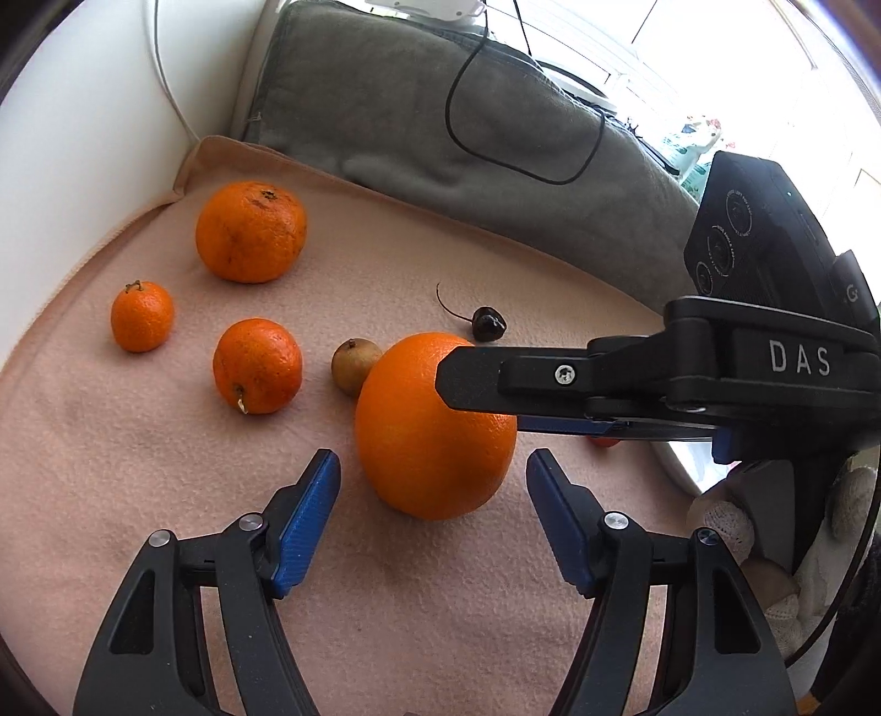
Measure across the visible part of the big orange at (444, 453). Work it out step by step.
True size ≈ 6.5 cm
Endpoints: (383, 355), (478, 507)
Size in the image = √((478 − 383)² + (507 − 355)²) = 179 px
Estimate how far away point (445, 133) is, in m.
0.259
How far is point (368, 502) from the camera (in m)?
0.130
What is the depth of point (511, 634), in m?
0.107
